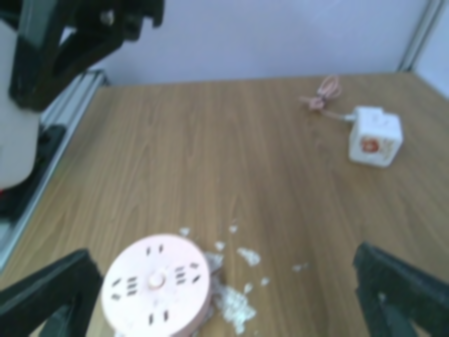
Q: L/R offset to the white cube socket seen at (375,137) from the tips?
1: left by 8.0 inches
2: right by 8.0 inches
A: 2
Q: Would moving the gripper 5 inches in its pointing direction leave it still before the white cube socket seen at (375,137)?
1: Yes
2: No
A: 1
